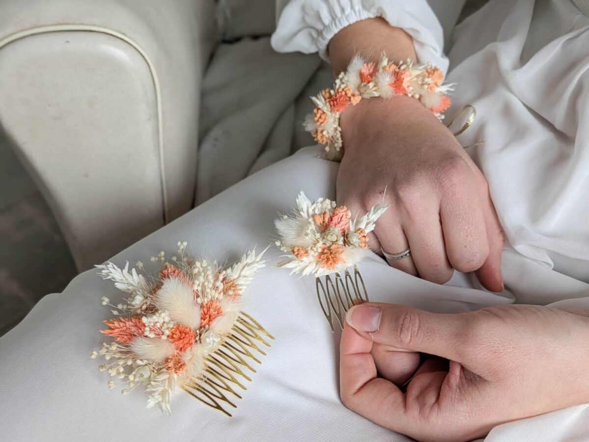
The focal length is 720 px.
Prompt: How far does the camera sit from the floral bracelet at <372, 87>, in mm? Roughly is fine. Return JSON.
Response: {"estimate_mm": 447}

Prompt: Could you figure out which of the large floral hair comb at <182, 330> and the spot at pixel <153, 76> is farther away? Return JSON.
Response: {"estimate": "spot at pixel <153, 76>"}

Prompt: How much more distant from the viewpoint is the spot at pixel <244, 88> than the spot at pixel <455, 240>, in mm? Roughly is fine. Return JSON.
Response: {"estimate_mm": 195}

Prompt: What's the 3D distance the large floral hair comb at <182, 330> to the gold hair comb at <327, 250>, in mm? Roughly is fine. Return JSON.
Response: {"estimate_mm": 84}

